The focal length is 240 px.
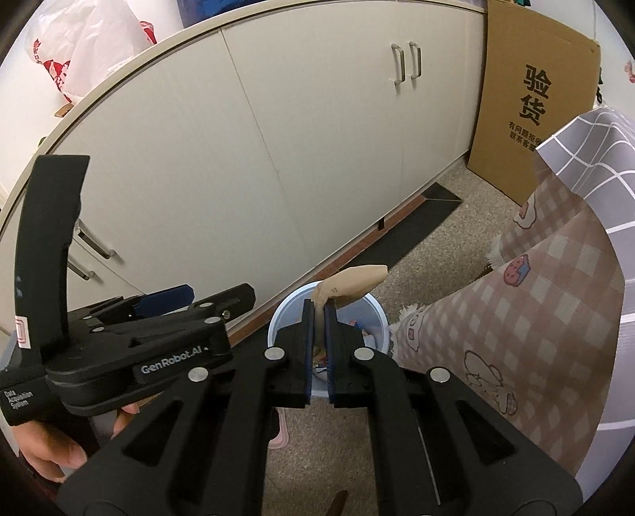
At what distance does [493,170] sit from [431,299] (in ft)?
2.195

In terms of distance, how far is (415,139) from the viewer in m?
0.654

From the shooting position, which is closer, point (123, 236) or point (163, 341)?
point (163, 341)

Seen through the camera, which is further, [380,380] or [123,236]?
[123,236]

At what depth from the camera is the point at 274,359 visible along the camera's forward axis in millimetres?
76

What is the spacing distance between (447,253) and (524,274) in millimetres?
760

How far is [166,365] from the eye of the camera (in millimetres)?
74

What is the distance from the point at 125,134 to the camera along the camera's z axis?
0.785 feet

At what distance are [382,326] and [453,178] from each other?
0.844 m

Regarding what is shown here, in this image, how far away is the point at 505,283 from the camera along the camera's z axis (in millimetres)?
122

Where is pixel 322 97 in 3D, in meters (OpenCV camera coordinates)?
(0.009, -0.280, 0.403)

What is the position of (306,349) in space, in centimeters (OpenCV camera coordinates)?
(-0.4, 3.9, 8.5)

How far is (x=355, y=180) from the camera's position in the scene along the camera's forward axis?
24.46 inches

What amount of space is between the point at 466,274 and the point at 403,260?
9.29 inches

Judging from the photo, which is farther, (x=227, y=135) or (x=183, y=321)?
(x=227, y=135)

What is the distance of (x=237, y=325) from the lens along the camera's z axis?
741 millimetres

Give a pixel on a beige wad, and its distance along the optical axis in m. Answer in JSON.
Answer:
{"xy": [353, 284], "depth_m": 0.130}

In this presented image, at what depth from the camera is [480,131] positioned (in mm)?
795
